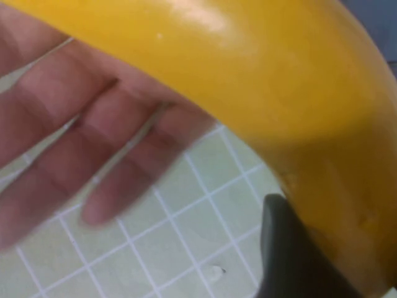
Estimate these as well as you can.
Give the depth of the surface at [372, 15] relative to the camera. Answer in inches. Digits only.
15.2
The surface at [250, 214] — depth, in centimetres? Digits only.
34.3
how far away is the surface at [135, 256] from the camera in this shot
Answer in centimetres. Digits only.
32.0
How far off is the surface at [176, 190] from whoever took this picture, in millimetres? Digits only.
330
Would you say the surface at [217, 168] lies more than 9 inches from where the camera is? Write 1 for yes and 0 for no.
1
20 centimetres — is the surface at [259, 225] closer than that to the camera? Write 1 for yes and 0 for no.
0
